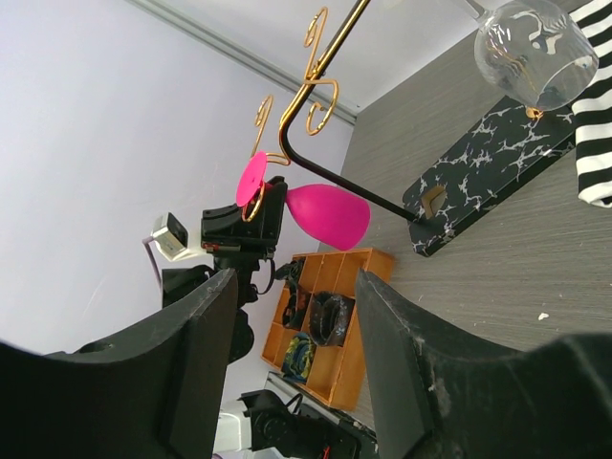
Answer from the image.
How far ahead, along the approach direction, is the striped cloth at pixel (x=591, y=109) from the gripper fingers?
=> About 27.7 centimeters.
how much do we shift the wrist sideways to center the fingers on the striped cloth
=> 31.5 centimeters to the right.
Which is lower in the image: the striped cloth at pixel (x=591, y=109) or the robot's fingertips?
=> The robot's fingertips.
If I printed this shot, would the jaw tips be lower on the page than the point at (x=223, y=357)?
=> No.
